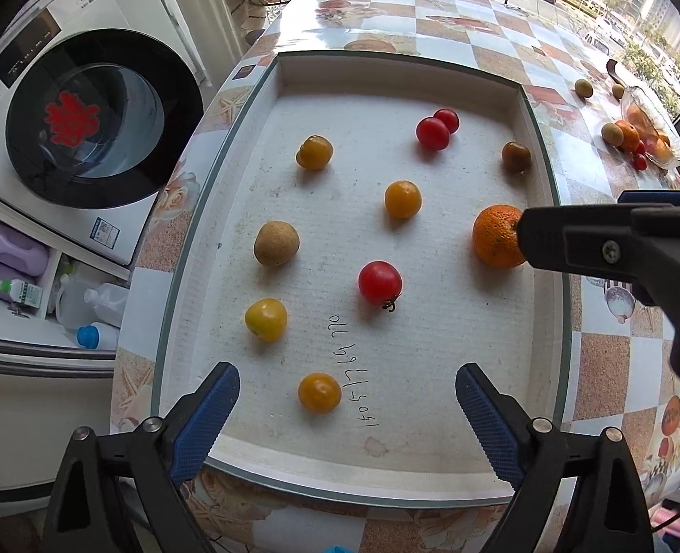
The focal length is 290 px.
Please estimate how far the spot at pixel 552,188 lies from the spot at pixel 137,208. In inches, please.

39.7 inches

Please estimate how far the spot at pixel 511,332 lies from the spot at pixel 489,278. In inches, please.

1.4 inches

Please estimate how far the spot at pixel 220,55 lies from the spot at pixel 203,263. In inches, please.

43.3 inches

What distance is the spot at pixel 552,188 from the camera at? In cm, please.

13.6 centimeters

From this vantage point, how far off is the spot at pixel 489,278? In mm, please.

153 millimeters

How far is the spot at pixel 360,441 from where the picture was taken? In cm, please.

13.4 centimeters

